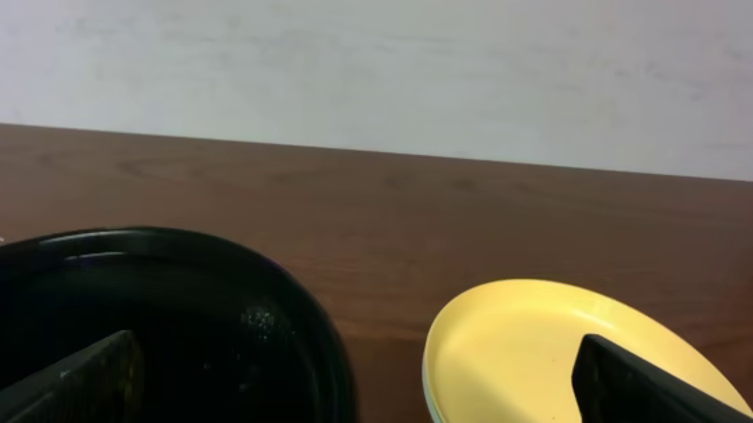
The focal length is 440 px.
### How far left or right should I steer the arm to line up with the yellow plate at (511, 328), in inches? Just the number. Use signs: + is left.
-4.6

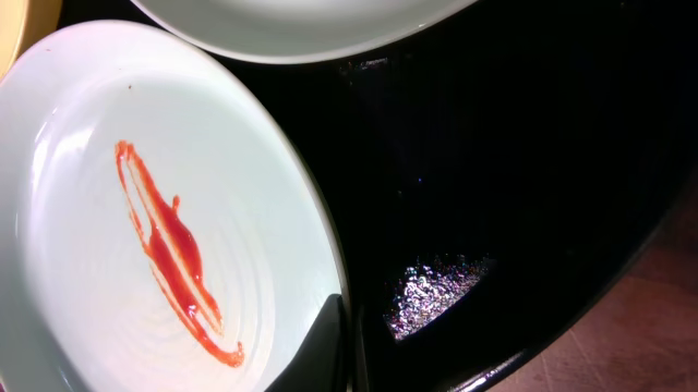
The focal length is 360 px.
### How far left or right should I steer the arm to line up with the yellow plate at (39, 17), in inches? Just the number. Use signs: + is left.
4.7

